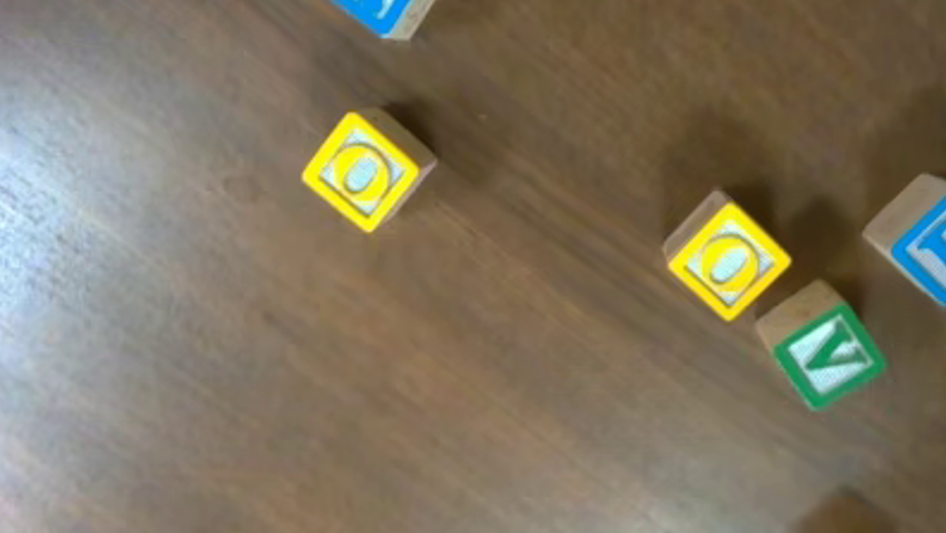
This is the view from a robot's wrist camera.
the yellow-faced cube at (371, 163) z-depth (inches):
10.3
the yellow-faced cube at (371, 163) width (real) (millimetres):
33
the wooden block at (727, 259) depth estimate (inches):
10.3
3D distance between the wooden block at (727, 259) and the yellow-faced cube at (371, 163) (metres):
0.124
